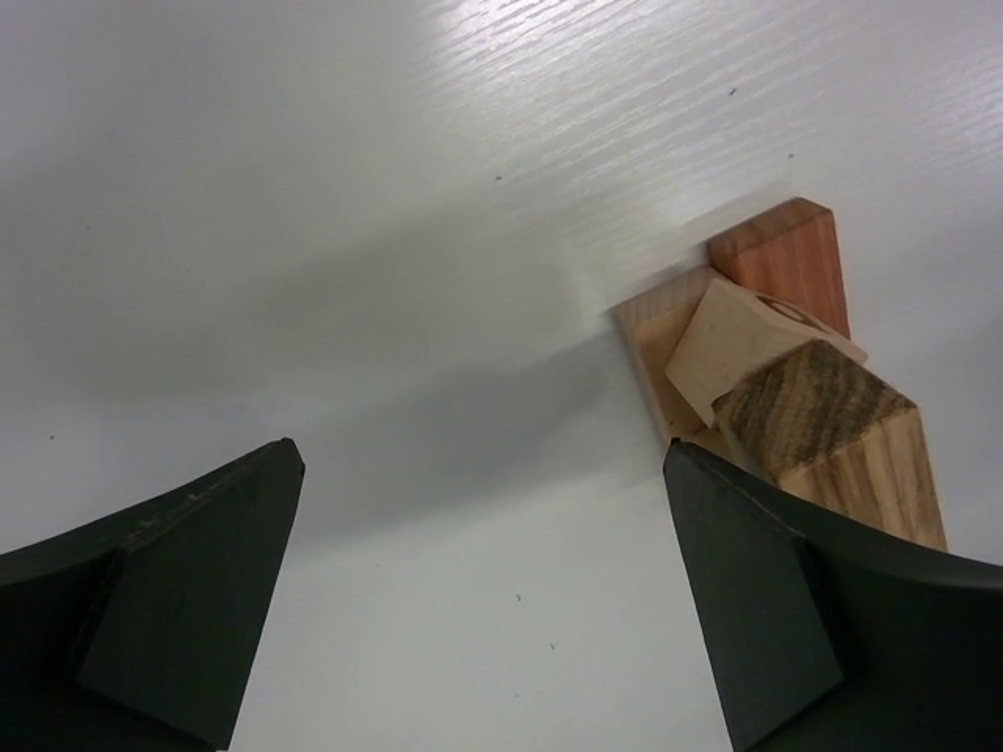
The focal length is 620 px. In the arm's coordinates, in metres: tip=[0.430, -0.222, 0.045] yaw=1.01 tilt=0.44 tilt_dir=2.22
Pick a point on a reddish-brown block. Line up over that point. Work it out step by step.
Reddish-brown block: at (781, 254)
Where the gripper would land: (464, 386)
Error right in the picture ≈ 0.084 m
Error up in the picture ≈ 0.040 m
Picture right, in the arm's axes = (cos(yaw), sin(yaw)) = (cos(1.01), sin(1.01)) = (0.532, 0.847)
Picture up, in the arm's axes = (-sin(yaw), cos(yaw)) = (-0.847, 0.532)
Move = error right × picture right + error up × picture up = 0.084 × (0.532, 0.847) + 0.040 × (-0.847, 0.532) = (0.011, 0.092) m
New position = tip + move = (0.430, -0.222) + (0.011, 0.092) = (0.441, -0.130) m
Length of the move = √(0.011² + 0.092²) = 0.093 m
Lined up already (within 0.02 m)? 0.093 ≥ 0.02, so no
